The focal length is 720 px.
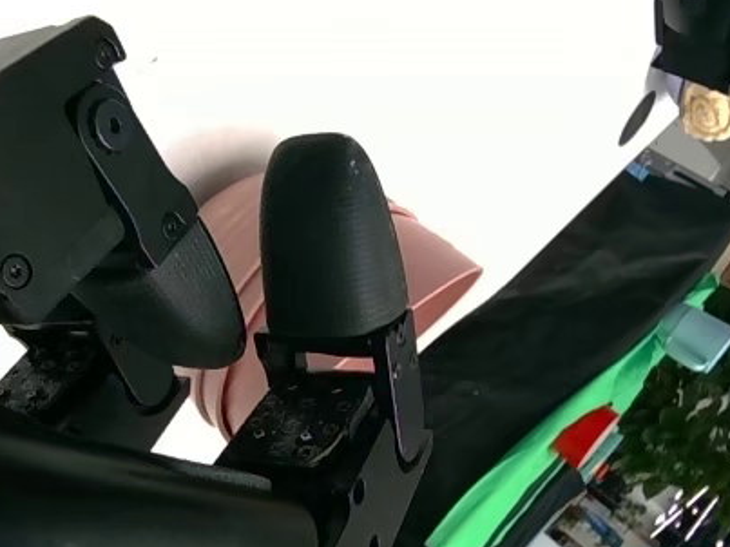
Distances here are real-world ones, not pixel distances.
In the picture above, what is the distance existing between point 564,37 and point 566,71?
0.04m

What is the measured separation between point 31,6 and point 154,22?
0.156ft

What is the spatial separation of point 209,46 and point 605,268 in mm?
701

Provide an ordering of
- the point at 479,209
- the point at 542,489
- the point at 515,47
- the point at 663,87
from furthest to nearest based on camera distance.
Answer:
the point at 542,489, the point at 663,87, the point at 479,209, the point at 515,47

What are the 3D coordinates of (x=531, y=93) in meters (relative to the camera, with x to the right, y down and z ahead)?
(0.124, -0.134, 0.555)

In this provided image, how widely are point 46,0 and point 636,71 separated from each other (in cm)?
62.1

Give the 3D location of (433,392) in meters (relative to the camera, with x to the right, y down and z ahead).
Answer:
(0.081, 0.141, 0.839)

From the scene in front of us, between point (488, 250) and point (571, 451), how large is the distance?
1.144ft

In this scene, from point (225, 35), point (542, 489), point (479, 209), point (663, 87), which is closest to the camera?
point (225, 35)

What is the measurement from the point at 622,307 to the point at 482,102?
460 millimetres

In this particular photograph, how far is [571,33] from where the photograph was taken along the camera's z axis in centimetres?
55.1

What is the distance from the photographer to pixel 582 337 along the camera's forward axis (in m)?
0.85

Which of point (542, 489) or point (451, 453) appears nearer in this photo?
point (451, 453)

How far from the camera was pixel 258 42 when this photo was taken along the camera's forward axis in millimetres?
305

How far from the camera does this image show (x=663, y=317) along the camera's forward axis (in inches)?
35.57

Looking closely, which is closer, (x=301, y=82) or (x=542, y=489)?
(x=301, y=82)

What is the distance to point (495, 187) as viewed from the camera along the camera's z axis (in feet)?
1.99

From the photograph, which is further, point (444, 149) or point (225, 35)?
point (444, 149)

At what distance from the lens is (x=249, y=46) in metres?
0.30

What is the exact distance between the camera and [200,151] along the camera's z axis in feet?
1.03

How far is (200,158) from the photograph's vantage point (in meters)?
0.32

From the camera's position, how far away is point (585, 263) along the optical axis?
888mm

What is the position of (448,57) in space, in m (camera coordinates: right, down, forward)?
(0.048, -0.126, 0.433)
